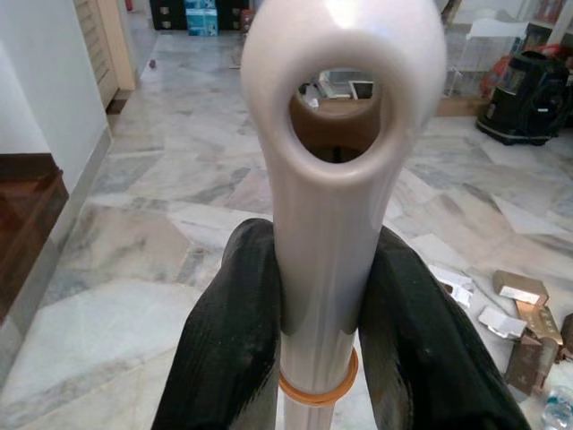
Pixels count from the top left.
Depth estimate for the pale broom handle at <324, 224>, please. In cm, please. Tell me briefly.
Roughly 6.3 cm.
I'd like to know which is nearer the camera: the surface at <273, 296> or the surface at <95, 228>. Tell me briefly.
Closer: the surface at <273, 296>
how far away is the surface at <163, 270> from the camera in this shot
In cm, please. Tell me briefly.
Roughly 105.5 cm from the viewpoint.
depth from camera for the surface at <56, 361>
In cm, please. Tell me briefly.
Estimated at 83.2 cm.
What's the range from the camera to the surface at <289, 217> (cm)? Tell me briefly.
About 6.6 cm from the camera.
